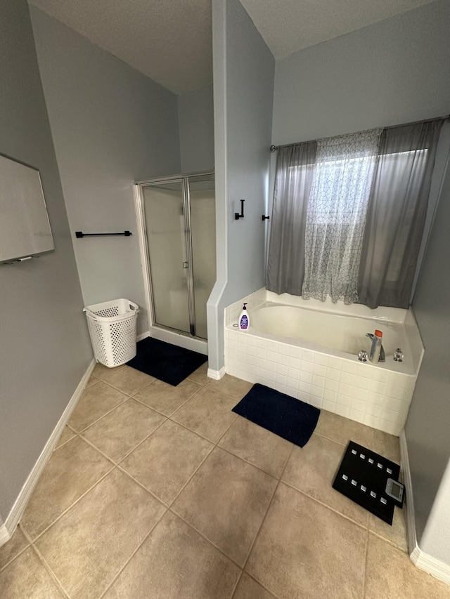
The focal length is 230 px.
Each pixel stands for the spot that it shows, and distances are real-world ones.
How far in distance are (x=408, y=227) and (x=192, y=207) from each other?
1.85m

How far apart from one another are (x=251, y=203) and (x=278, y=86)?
117cm

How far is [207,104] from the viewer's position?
103 inches

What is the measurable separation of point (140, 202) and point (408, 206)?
7.96 ft

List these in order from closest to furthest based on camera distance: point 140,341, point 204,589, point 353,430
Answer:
point 204,589 < point 353,430 < point 140,341

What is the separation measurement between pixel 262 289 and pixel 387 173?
4.73 feet

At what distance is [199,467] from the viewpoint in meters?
1.32

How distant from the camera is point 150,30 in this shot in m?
1.82

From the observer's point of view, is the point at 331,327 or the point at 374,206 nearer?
the point at 374,206

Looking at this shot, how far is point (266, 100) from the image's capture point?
82.8 inches

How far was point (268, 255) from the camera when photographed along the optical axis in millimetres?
2516

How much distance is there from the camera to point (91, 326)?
2121 mm

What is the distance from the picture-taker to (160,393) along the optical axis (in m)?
1.91

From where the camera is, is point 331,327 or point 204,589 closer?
point 204,589

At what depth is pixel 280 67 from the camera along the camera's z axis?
7.07 ft

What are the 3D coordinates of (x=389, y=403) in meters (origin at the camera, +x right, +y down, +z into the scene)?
(1.04, 0.66, 1.49)

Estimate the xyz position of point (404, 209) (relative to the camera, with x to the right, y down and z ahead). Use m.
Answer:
(1.40, -0.70, 1.82)

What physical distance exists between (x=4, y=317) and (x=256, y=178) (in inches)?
82.4

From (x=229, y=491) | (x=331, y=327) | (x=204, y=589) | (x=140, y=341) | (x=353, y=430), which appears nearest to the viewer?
(x=204, y=589)

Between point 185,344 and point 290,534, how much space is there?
5.86ft

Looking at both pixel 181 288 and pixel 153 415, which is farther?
pixel 181 288

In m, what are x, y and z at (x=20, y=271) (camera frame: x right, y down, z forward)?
(-1.17, -0.16, 1.33)

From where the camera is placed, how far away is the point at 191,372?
2.17m
